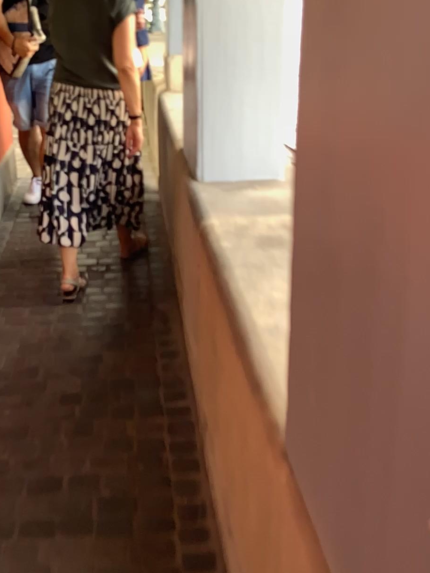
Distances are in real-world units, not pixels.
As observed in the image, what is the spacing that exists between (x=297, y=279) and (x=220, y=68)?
165cm

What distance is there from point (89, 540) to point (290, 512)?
1037 millimetres

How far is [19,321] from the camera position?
316 cm

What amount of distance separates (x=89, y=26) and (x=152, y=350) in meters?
1.37

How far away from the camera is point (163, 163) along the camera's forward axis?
10.1 ft

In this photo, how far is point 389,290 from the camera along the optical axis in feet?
2.21

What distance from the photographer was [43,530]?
2037mm

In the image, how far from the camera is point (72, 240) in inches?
133

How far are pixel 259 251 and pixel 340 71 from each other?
3.87 ft

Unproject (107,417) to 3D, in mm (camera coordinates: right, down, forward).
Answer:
(-364, 439, 2542)

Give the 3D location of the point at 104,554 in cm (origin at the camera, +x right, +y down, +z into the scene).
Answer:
(-29, 69, 197)

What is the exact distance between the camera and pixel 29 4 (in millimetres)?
4018

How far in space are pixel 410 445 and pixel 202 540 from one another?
1.50 metres

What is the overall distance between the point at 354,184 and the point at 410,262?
0.16m

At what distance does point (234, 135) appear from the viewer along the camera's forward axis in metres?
2.51

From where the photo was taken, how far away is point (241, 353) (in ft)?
5.25

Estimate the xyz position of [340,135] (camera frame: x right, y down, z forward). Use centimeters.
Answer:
(13, -16, 79)

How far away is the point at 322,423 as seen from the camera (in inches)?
37.9
